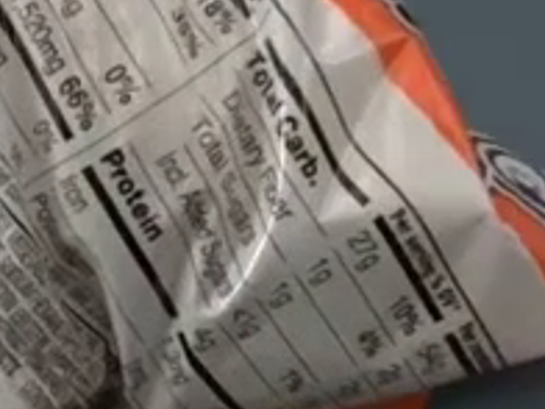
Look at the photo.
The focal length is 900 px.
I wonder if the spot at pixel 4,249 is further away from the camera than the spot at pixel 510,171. no
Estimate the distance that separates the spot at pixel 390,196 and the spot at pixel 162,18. 28 mm
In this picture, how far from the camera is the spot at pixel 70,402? 91 mm
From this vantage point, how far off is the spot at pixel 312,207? 93 mm
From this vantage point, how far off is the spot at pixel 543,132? 127 mm
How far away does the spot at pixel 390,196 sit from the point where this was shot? 95 mm
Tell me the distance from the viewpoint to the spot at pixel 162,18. 90 mm
